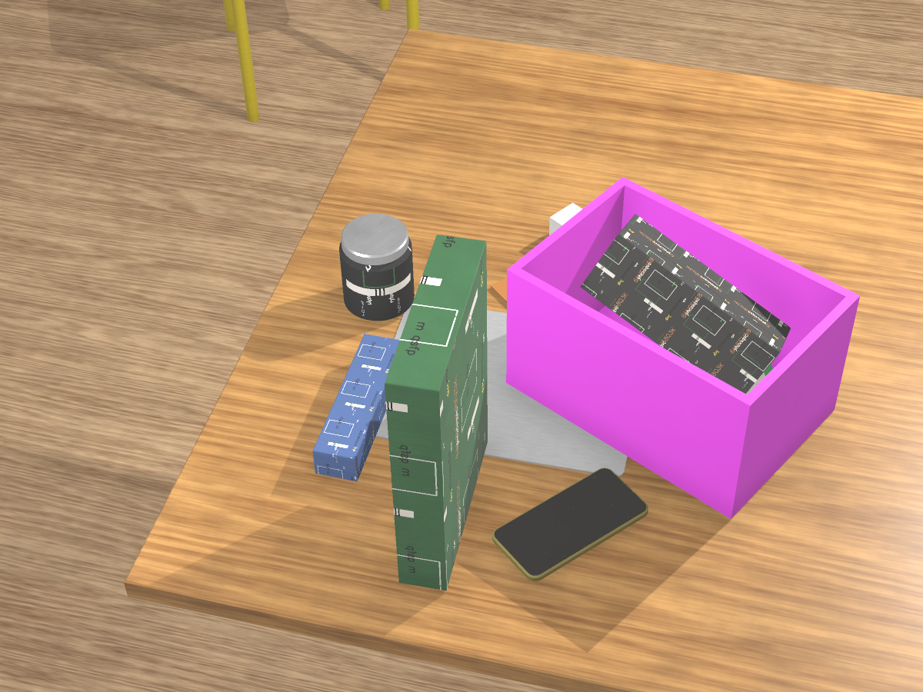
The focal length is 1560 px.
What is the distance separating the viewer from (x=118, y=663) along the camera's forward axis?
2516mm

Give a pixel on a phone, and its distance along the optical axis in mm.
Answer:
(569, 523), 1582 mm

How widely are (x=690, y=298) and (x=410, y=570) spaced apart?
39.3 centimetres

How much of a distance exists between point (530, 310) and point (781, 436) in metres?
0.29

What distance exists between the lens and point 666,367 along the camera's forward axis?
1.53m

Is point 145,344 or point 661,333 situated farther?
point 145,344

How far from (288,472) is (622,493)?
0.35 meters

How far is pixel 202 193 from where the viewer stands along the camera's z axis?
336.6cm

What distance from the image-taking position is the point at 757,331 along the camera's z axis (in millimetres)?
1577

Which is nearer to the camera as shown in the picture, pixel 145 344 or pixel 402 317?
pixel 402 317

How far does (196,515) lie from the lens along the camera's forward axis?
1611mm

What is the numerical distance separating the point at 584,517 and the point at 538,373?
0.18 meters

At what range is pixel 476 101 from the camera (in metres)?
2.12

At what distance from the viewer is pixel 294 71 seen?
368.4cm

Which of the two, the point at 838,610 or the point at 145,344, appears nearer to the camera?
the point at 838,610

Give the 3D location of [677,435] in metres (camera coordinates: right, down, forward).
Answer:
(0.219, 0.091, 1.577)

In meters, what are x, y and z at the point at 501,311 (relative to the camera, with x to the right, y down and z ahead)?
(0.046, -0.041, 1.823)

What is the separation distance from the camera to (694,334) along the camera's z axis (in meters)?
1.59
